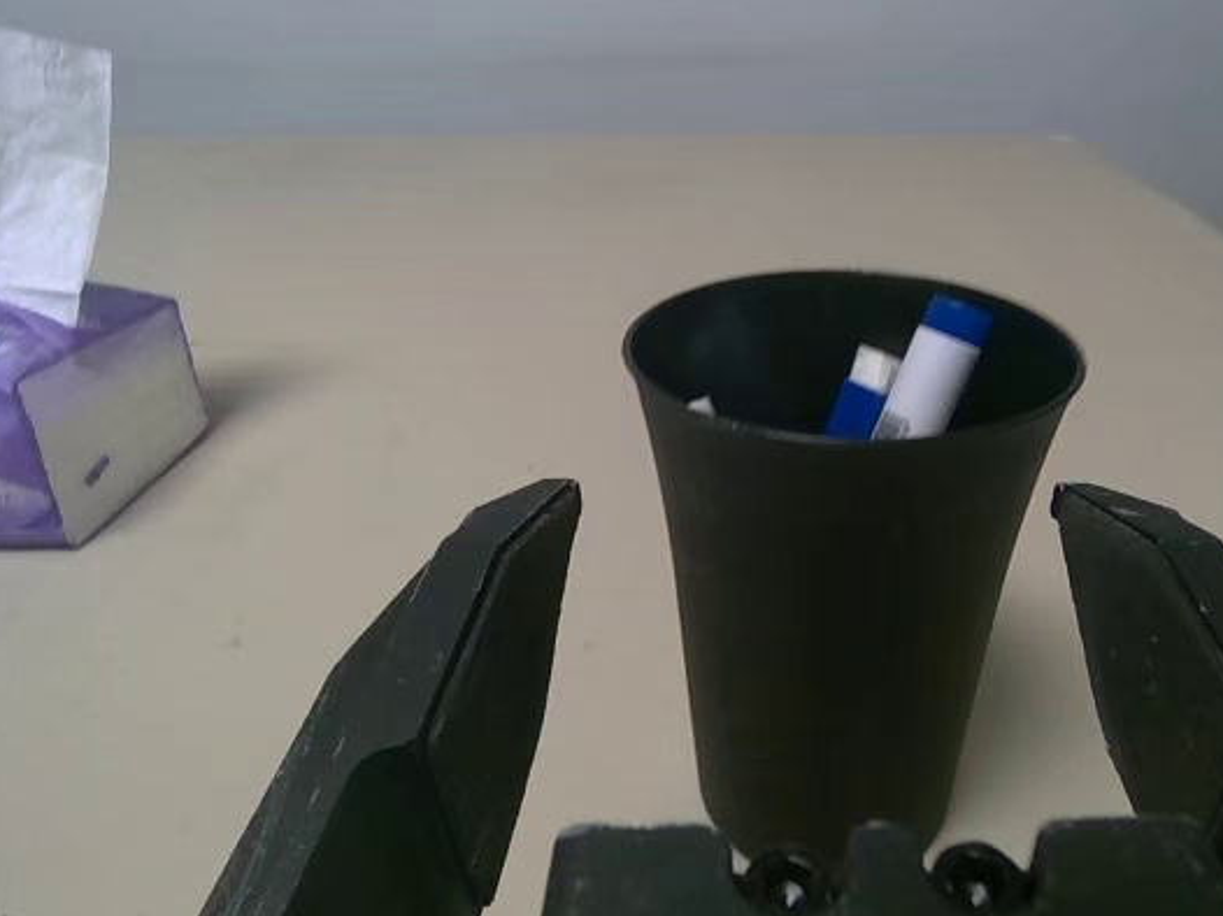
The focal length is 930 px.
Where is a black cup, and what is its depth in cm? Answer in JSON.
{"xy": [838, 561], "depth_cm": 15.4}
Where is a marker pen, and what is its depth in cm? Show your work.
Pixel: (947, 345)
Endpoints: (902, 362), (964, 389)
Apparent size = √((964 − 902)² + (389 − 362)²) = 68 px
Physical size ≈ 1.3 cm
Depth = focal length × physical size ÷ apparent size = 930 × 1.3 ÷ 68 = 17.8 cm
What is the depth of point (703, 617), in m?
0.18
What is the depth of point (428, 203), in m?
0.76
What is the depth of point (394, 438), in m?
0.39
